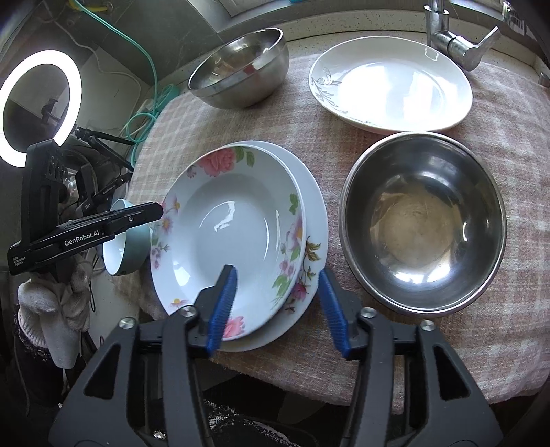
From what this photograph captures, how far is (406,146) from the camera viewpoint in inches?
4.42

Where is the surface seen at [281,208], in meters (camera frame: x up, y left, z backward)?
(0.008, -0.005, -0.165)

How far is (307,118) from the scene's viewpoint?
21.1cm

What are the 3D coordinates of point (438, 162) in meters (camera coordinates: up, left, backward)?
(0.038, -0.109, -0.107)

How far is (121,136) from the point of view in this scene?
0.448 m

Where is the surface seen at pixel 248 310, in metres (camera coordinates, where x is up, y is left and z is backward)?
(-0.071, 0.021, -0.153)

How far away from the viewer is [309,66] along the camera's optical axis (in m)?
0.242

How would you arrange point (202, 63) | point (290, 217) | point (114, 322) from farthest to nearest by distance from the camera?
1. point (114, 322)
2. point (202, 63)
3. point (290, 217)

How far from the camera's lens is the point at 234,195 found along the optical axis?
8.01 inches

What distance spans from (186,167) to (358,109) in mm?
238

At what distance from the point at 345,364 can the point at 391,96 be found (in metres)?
0.260

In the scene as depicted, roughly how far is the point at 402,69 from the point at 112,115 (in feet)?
2.378

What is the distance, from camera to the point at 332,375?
0.135 m

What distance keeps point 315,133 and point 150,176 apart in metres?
0.294

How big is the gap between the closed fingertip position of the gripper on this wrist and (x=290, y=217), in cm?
4.6

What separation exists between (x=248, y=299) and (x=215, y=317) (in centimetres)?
9.1

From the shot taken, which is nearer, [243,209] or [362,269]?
[362,269]

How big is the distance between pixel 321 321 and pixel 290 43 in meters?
0.489

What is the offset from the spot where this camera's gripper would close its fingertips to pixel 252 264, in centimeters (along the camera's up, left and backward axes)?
(-0.3, 2.1, -4.9)

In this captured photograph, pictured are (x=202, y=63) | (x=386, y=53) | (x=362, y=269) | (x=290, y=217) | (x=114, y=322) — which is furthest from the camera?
(x=114, y=322)

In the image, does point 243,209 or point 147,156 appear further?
point 147,156

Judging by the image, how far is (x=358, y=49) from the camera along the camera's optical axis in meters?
0.190

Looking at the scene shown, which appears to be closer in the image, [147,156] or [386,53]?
[386,53]

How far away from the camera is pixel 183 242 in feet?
0.677

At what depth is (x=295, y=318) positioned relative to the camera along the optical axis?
0.137 metres

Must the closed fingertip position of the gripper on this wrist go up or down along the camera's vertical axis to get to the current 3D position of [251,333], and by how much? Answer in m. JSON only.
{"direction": "down", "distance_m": 0.050}

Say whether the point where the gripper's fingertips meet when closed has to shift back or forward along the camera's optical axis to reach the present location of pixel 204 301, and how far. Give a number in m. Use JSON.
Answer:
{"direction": "back", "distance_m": 0.044}
